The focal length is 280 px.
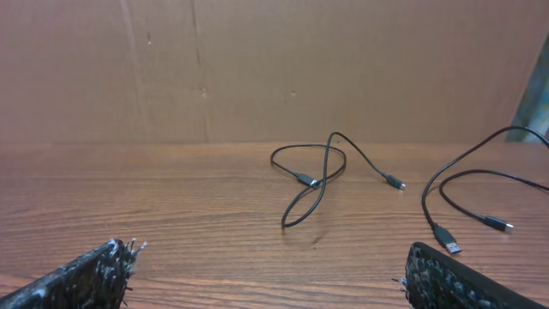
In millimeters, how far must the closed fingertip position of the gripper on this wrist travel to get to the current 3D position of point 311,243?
273

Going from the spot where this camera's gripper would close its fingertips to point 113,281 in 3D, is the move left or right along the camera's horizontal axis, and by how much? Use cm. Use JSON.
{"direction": "left", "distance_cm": 4.8}

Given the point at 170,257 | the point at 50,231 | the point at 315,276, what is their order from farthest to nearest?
the point at 50,231 → the point at 170,257 → the point at 315,276

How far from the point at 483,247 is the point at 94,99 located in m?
0.75

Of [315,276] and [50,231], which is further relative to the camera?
[50,231]

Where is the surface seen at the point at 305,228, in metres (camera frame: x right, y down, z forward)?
(0.046, 0.102, 0.376)

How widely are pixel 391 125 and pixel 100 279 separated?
62.6 cm

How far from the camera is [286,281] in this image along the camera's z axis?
30.0 centimetres

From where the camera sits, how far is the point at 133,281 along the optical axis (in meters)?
0.30

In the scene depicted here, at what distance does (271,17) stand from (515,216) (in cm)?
51.1

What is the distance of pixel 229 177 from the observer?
1.646 ft

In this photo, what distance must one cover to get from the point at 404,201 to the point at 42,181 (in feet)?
2.07

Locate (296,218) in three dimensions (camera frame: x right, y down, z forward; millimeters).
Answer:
(35, 93, 397)

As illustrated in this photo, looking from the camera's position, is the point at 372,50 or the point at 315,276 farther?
the point at 372,50

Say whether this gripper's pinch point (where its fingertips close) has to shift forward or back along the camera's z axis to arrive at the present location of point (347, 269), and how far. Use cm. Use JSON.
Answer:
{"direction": "forward", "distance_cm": 21.9}

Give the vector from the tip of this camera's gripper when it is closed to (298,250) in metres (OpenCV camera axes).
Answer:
(0.033, 0.084, 0.246)

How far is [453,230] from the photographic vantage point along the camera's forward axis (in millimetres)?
364

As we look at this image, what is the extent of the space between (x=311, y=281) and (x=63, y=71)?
2.152ft

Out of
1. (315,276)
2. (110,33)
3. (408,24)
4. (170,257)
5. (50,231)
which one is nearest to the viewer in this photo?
(315,276)

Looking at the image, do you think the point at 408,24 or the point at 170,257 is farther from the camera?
the point at 408,24

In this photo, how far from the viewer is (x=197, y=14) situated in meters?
0.54

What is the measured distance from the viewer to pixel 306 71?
0.57 m

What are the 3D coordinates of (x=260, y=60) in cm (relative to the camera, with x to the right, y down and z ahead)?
(-2.4, -18.9, 56.7)

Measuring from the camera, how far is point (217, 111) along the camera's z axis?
0.62 metres

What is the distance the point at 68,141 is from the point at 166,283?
550 mm

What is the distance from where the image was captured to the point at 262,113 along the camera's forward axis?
2.017ft

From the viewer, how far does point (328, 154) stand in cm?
57.6
